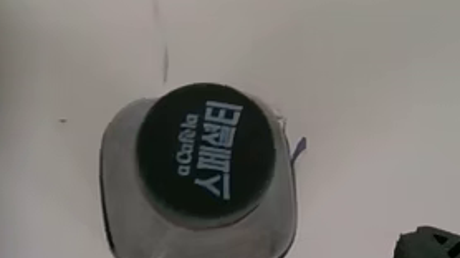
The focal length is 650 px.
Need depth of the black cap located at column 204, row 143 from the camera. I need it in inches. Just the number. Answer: 7.0
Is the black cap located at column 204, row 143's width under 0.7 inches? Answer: No.
